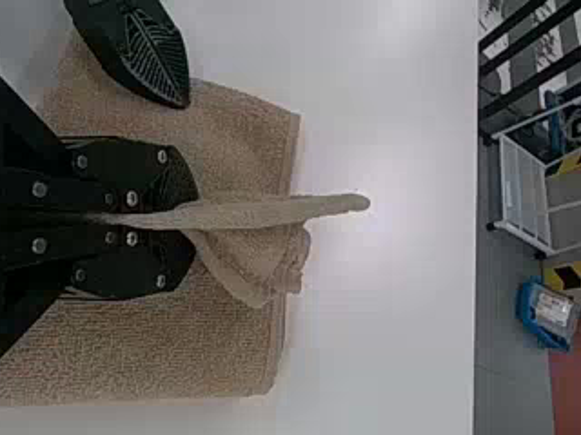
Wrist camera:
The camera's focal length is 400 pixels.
Judging by depth only, is the point at (518,368) nearer to the viewer than the point at (465,115)? Write 1 for yes and 0 for no.
Answer:
0
I want to know how far the point at (338,415) is from the camera. (in inches)
Answer:
11.5
depth of the point at (253,140)
(in inches)
Answer:
12.5
